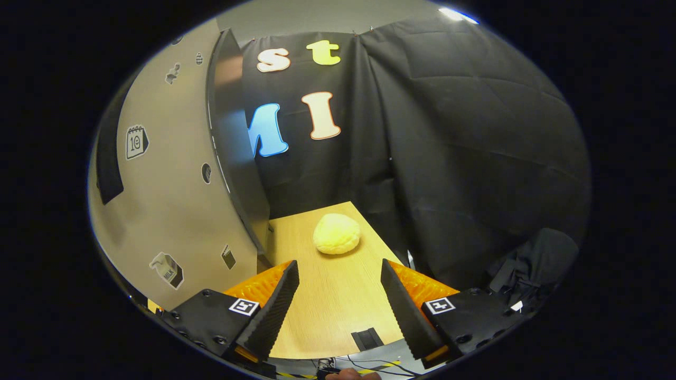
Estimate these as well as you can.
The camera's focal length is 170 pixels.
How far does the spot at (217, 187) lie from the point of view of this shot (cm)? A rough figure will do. 27 cm
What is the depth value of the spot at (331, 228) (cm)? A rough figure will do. 54 cm
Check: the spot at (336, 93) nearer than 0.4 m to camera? no
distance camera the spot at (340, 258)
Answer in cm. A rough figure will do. 54 cm
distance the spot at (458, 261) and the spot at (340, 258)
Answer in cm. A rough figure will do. 65 cm
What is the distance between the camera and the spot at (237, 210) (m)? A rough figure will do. 0.34 m
